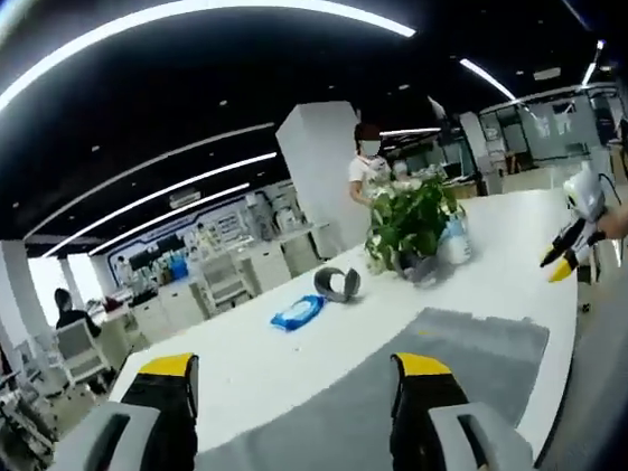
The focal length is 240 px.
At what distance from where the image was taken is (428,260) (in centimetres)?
62.6

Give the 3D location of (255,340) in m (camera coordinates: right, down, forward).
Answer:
(-0.183, 0.332, 0.683)

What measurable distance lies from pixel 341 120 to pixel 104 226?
625.6 centimetres

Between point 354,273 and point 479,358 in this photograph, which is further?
point 354,273

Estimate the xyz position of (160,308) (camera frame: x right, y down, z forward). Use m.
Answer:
(-1.729, 0.804, 2.179)

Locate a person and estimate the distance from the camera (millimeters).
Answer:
(369, 161), 1780 millimeters

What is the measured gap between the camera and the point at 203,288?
102.47 inches

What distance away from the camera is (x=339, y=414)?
314 mm

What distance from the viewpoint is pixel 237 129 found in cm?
371.7

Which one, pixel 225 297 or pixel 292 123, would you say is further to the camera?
pixel 292 123

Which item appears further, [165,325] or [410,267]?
[165,325]

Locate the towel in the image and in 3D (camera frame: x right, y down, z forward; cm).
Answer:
[468, 351], at (29.2, 21.0, 33.2)

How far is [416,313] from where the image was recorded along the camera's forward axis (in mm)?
533

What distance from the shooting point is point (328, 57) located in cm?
253.9

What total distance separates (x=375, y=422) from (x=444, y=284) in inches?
18.12

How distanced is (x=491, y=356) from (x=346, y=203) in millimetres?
3250

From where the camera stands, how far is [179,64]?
68.82 inches

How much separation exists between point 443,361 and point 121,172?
459.2cm

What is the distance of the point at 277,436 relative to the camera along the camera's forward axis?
0.291m
